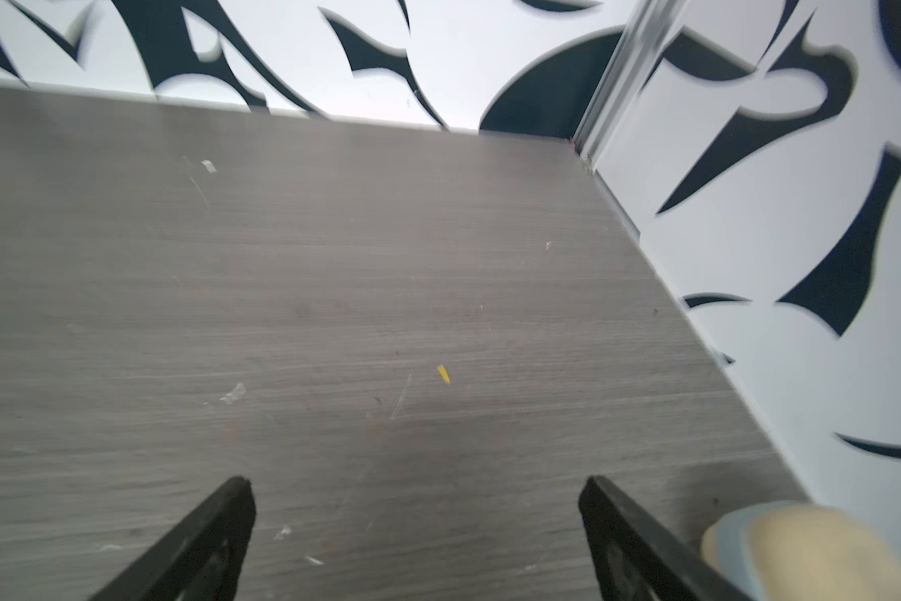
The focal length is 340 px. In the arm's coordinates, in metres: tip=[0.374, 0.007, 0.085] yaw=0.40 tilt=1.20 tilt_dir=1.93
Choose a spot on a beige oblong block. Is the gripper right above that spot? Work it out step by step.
Beige oblong block: pixel (813, 550)
Spot straight below the gripper: (395, 546)
Error right in the picture ≈ 0.176 m
Error up in the picture ≈ -0.004 m
Picture right, in the arm's axes = (cos(yaw), sin(yaw)) = (cos(0.40), sin(0.40)) = (0.921, 0.389)
Picture up, in the arm's axes = (-sin(yaw), cos(yaw)) = (-0.389, 0.921)
Move = error right · picture right + error up · picture up = 0.176 · (0.921, 0.389) + (-0.004) · (-0.389, 0.921) = (0.164, 0.065) m
Goal = tip + move = (0.374, 0.007) + (0.164, 0.065) = (0.538, 0.072) m
Length of the move = √(0.164² + 0.065²) = 0.176 m
Lined up (within 0.02 m)? 0.176 ≥ 0.02, so no
